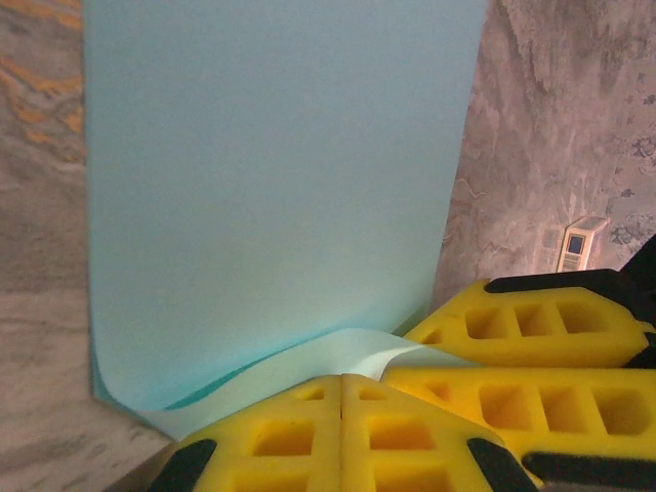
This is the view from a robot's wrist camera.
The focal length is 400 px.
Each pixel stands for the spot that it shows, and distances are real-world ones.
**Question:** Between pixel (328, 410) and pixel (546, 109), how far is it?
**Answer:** 18.1 cm

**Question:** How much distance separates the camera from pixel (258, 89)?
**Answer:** 6.2 cm

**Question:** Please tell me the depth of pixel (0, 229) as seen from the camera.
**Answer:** 4.2 cm

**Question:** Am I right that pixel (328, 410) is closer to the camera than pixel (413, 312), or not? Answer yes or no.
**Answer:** yes

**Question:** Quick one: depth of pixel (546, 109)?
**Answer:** 18.8 cm

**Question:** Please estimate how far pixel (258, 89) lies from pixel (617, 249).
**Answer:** 62.8 cm

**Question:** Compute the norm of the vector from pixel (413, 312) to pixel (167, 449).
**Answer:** 7.8 cm

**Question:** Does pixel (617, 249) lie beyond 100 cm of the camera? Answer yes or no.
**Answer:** no

